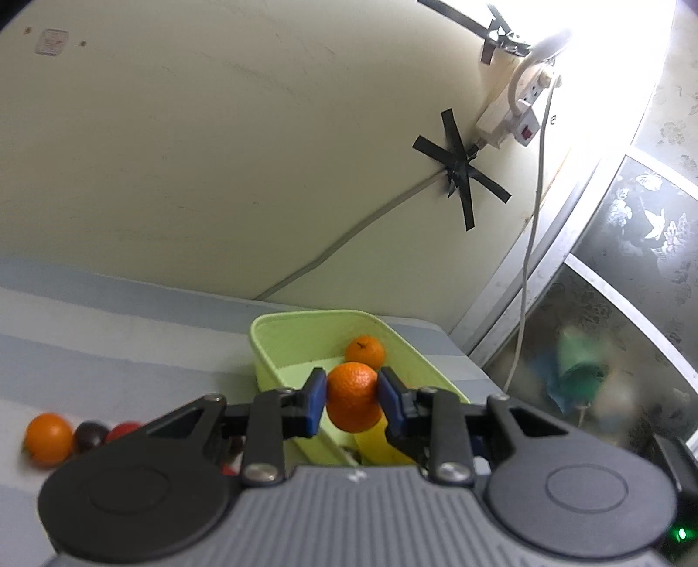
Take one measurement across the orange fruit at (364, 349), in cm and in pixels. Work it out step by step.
Real span: about 3.8 cm
Edge pixels: (348, 345), (385, 356)
Span in pixels = sqrt((385 - 348)^2 + (356 - 345)^2) = 39 px
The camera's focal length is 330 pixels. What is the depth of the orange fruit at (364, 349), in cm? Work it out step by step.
Distance from the camera = focal length * real span / span in pixels = 330 * 3.8 / 39 = 32.2 cm
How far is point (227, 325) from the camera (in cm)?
31.0
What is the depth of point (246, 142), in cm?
27.0
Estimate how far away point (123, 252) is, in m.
0.265
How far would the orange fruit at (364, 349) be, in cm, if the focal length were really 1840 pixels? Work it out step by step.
Distance from the camera = focal length * real span / span in pixels = 1840 * 3.8 / 39 = 179.3 cm
